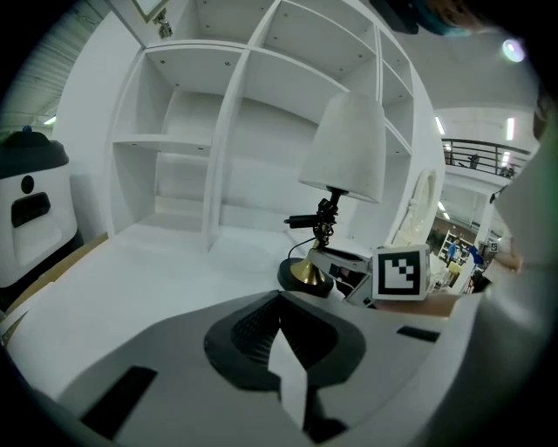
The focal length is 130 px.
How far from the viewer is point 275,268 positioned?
314 millimetres

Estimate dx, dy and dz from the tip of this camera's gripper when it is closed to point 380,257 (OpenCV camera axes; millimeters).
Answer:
(119, -12, 27)

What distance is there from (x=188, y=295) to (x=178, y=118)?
0.570 metres

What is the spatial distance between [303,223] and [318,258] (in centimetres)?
7.4

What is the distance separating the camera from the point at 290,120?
0.452 metres

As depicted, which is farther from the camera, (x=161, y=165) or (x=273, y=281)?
(x=161, y=165)

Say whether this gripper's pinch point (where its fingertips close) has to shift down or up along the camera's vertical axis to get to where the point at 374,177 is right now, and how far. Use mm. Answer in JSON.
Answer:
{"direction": "up", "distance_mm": 119}

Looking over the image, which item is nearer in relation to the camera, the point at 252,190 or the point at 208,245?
the point at 208,245

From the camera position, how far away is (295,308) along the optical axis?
8.2 cm

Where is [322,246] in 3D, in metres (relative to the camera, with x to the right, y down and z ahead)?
(0.088, 0.045, 0.255)

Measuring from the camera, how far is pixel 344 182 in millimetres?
159

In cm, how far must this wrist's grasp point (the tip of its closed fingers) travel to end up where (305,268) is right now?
16.6

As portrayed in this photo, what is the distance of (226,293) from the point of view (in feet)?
0.679

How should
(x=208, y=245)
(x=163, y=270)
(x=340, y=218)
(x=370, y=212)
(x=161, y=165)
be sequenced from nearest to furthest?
(x=163, y=270) → (x=208, y=245) → (x=161, y=165) → (x=370, y=212) → (x=340, y=218)

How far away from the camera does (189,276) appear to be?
0.706 feet

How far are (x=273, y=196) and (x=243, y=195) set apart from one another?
123 mm

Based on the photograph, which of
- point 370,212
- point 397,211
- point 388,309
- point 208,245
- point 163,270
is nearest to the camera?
point 388,309

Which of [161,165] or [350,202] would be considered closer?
[161,165]

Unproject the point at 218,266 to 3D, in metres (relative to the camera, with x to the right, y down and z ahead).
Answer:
(-0.131, 0.093, 0.267)

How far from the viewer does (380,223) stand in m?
0.527

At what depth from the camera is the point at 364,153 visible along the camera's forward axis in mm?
151

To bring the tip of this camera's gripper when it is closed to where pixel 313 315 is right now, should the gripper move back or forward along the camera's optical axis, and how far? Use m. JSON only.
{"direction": "back", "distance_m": 0.045}

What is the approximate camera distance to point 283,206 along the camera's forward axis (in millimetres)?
573

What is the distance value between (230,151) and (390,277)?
1.811 ft

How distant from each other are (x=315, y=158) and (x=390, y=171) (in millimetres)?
575

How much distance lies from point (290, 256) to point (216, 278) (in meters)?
0.222

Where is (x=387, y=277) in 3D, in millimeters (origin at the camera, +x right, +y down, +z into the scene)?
(132, 64, 126)
